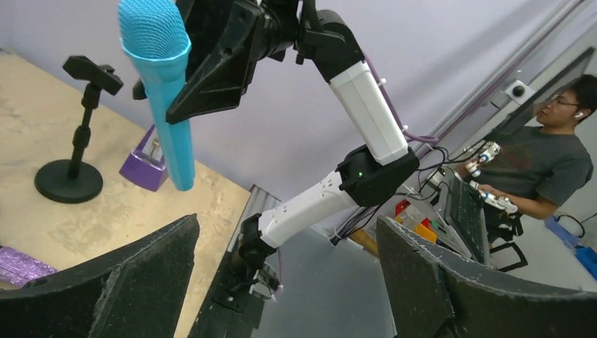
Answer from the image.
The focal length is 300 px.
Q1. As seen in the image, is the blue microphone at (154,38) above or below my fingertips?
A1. Above.

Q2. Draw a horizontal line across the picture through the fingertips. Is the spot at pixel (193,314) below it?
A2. Yes.

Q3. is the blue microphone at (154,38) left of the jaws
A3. Yes.

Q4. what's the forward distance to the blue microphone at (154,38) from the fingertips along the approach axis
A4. Around 13.0 cm.

